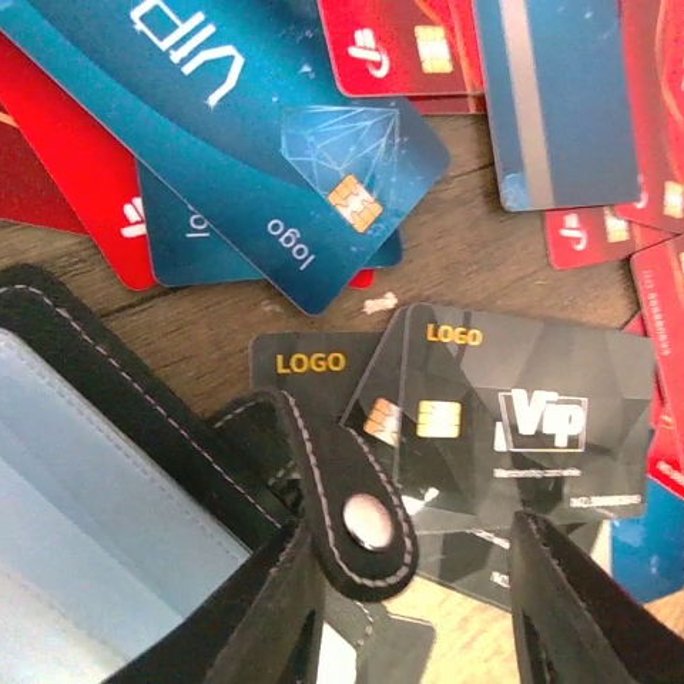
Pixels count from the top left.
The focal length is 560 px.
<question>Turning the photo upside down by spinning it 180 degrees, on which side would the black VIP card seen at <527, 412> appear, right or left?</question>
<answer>Left</answer>
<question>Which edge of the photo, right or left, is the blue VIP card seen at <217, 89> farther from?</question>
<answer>Right</answer>
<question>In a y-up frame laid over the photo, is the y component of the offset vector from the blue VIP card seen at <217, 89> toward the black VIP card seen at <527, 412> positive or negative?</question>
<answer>Negative</answer>
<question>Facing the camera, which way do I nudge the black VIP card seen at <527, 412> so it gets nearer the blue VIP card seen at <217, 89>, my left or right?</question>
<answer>Right</answer>
